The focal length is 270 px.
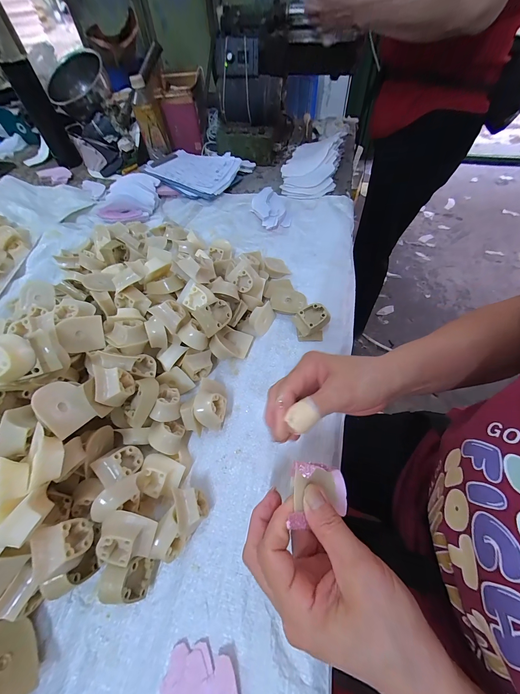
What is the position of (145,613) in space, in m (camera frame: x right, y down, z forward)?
(-0.110, 0.254, 0.258)

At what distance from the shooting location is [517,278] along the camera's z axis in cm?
139.2

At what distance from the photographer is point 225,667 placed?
0.23 m

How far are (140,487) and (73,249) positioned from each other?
1.529 ft

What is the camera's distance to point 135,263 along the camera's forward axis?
0.41 m

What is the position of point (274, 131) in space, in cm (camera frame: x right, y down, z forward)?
(3.8, -56.6, 68.4)

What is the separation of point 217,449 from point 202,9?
2.13 m

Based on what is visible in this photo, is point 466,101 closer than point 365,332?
Yes

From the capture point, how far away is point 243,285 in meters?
0.40

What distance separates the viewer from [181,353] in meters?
0.35

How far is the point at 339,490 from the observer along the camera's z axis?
8.84 inches

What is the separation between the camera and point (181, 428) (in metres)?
0.33

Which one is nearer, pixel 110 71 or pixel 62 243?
pixel 62 243

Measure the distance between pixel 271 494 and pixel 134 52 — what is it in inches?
106.35

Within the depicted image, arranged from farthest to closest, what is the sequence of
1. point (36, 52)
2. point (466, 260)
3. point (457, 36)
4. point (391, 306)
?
point (466, 260), point (391, 306), point (36, 52), point (457, 36)

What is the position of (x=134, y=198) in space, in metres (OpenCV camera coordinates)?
(-0.282, -0.332, 0.585)

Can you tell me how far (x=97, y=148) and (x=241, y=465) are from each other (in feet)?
3.06

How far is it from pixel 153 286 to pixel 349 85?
89.4cm

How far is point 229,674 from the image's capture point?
0.23m

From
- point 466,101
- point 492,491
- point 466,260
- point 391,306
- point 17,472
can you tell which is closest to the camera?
point 492,491

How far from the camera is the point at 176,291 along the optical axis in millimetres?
370

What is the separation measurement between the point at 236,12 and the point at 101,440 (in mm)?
971

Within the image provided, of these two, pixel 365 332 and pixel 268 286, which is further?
pixel 365 332
